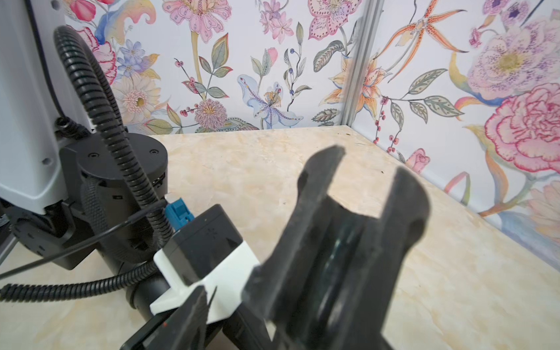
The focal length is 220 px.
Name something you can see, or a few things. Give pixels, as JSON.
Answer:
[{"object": "black U-shaped clip", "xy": [353, 241]}]

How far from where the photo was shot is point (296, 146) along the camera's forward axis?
0.569 metres

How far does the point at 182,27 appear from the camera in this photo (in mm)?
503

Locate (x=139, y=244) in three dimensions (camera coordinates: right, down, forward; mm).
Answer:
(-102, 47, 155)

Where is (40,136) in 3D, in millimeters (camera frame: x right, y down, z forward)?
(-160, -23, 139)

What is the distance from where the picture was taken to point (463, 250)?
34.8cm

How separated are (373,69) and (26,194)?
0.735m

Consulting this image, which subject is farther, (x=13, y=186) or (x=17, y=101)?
(x=13, y=186)

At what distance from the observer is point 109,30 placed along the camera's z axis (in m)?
0.461

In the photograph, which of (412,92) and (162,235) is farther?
(412,92)

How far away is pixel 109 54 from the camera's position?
481 millimetres

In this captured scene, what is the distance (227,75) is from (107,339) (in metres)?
0.549

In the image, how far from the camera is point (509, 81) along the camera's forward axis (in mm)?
393

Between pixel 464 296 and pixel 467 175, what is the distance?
0.270 meters

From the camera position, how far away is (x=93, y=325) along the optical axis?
0.211 meters

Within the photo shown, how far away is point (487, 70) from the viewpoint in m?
0.418

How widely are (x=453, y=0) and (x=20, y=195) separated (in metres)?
0.693

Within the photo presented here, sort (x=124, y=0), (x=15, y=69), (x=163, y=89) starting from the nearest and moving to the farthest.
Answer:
(x=15, y=69)
(x=124, y=0)
(x=163, y=89)
